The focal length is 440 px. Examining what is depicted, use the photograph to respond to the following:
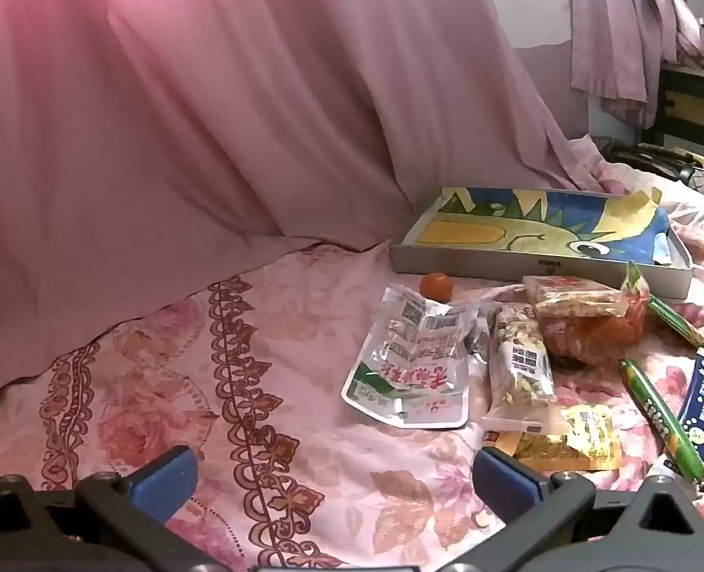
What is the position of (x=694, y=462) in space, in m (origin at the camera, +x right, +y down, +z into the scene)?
(0.242, 0.110, 0.213)

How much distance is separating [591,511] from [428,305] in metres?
0.343

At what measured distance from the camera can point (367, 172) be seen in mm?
650

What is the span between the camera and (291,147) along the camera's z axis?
580 millimetres

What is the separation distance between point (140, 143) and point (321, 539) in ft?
1.707

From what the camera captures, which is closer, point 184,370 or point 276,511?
point 276,511

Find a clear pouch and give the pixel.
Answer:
(409,372)

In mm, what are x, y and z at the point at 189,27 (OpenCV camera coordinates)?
(-189, -320, 432)

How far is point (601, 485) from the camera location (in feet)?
0.743

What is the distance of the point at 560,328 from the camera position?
0.334 metres

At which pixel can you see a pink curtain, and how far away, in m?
[129,116], 0.489 m

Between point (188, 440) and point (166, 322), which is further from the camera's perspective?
point (166, 322)

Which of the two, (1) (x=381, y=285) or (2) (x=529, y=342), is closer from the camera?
(2) (x=529, y=342)

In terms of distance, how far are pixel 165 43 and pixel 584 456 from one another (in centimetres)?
57.6

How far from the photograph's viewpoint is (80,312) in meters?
0.435

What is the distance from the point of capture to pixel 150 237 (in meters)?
0.533

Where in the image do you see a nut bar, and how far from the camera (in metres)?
(519, 372), 0.273 metres

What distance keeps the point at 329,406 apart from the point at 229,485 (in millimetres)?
98

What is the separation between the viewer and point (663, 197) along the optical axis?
0.525 meters

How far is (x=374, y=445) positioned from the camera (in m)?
0.278
